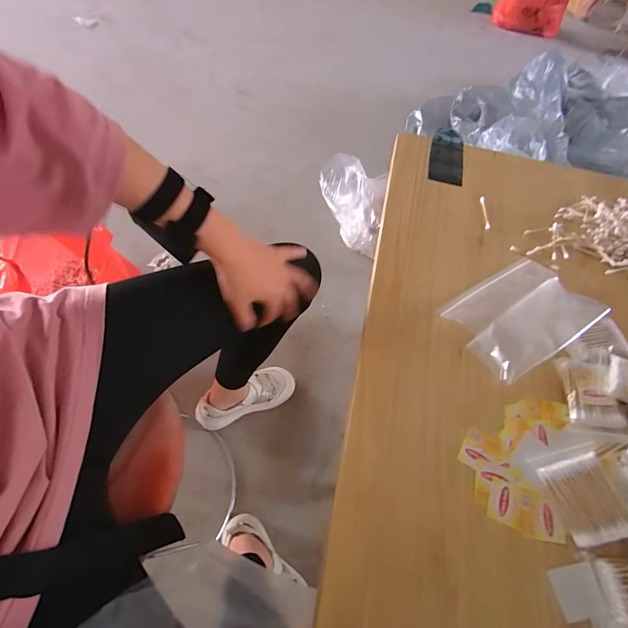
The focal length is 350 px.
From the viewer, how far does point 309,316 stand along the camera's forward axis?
1.113 m

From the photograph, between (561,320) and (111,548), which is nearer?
(111,548)

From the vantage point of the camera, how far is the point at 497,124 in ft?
3.695

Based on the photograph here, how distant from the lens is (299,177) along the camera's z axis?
1430 millimetres

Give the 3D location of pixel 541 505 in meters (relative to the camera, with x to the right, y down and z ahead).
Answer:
(0.234, 0.197, 0.358)

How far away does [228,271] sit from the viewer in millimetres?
406

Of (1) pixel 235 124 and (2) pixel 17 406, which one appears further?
(1) pixel 235 124

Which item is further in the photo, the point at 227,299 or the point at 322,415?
the point at 322,415

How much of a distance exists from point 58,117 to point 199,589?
1.556ft

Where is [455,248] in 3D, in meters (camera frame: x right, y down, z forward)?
(0.218, -0.100, 0.531)

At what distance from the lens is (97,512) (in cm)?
36.2

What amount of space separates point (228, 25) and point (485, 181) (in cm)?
227.8

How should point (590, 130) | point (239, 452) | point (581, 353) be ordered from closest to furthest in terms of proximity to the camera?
point (581, 353)
point (239, 452)
point (590, 130)

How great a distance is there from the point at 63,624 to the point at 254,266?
1.197ft

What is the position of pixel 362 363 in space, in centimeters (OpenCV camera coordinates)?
(6.5, 6.7, 46.8)

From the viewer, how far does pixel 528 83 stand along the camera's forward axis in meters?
1.329

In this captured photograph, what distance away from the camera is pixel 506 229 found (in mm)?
563

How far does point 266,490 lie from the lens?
870 mm

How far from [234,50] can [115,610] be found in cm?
249.7

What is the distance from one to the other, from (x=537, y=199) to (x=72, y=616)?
79.7 cm

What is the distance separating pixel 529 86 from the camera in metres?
1.319

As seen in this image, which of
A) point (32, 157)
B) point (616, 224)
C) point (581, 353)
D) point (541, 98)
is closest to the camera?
point (32, 157)

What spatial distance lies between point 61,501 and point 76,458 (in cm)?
3.6
